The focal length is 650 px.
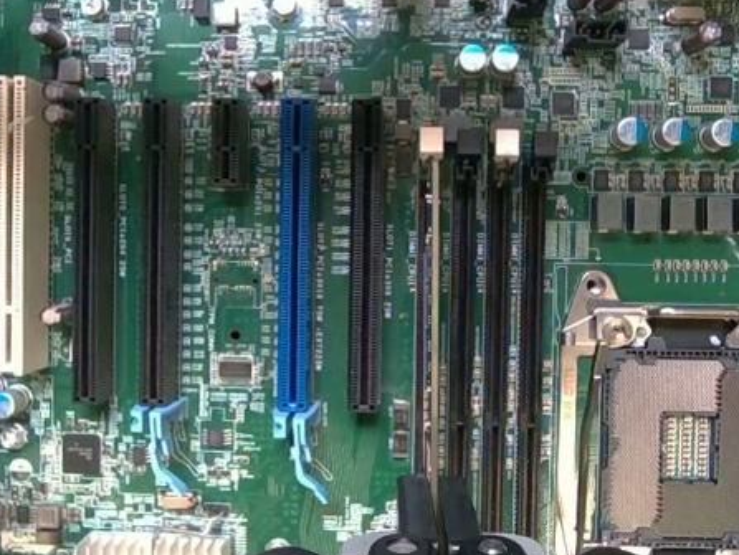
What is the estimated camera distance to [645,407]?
0.629 ft

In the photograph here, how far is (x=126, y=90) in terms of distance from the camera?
19.8 centimetres

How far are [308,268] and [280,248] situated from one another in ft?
0.03

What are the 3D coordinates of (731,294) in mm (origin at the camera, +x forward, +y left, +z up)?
(190, -107, -5)

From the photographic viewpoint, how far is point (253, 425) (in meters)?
0.20

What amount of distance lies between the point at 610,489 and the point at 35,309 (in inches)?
7.03

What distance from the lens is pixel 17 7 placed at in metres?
0.20

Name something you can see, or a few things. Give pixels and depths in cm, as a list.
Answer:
- bare CPU socket (688, 445): 19.1 cm

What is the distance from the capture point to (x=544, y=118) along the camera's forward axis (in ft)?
0.63

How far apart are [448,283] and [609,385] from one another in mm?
56

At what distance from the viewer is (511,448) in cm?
19.4

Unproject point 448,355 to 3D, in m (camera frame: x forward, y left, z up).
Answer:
(0.194, -0.024, -0.023)

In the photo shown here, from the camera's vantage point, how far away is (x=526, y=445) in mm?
194

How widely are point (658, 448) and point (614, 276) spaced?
0.05 metres

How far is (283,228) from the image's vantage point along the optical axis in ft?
0.62
